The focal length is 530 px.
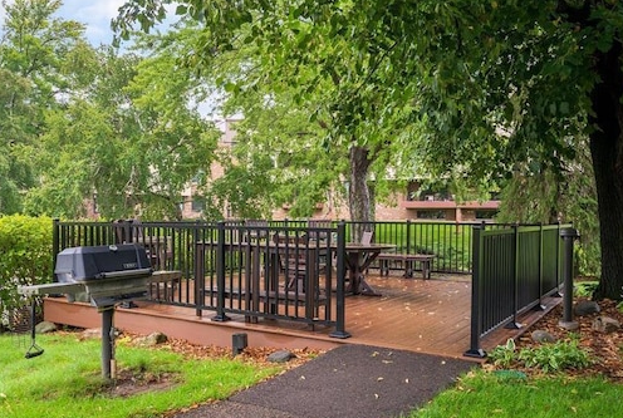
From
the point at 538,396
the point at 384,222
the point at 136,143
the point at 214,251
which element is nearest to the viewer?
the point at 538,396

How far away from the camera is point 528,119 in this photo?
5.45m

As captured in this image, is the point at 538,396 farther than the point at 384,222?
No

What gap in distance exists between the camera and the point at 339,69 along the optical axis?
6425mm

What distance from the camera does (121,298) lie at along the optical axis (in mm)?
4392

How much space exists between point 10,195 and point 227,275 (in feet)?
57.1

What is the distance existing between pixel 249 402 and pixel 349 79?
430cm

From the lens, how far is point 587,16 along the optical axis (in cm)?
631

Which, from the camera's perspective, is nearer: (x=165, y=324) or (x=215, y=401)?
(x=215, y=401)

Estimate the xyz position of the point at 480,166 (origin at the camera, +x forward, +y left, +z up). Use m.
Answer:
(8.40, -2.65, 0.67)

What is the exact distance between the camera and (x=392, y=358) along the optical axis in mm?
4536

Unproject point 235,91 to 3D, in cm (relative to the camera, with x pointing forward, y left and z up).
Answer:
(531, 76, 118)

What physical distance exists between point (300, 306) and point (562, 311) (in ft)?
11.1

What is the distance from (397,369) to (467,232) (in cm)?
980

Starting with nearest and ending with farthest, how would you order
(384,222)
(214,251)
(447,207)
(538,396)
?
1. (538,396)
2. (214,251)
3. (384,222)
4. (447,207)

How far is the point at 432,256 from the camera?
955 cm

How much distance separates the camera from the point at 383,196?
19.6 meters

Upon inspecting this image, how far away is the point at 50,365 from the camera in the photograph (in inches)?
206

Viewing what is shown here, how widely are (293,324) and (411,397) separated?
226 centimetres

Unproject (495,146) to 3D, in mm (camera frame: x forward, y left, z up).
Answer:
(7098, -2435, 828)

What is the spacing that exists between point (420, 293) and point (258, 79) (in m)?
4.08

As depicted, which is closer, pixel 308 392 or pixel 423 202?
pixel 308 392

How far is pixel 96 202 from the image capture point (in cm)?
1445
